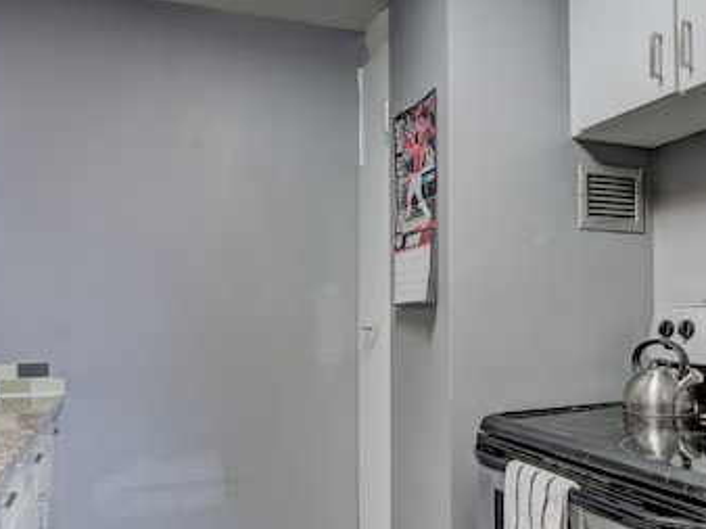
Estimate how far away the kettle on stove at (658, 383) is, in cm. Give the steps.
Edges: (661, 337), (661, 420)
Real span ≈ 21.7 cm
Span in pixels = 420 - 337 = 83 px
Focal length ≈ 620 px
Depth = focal length × real span / span in pixels = 620 × 21.7 / 83 = 162.1 cm
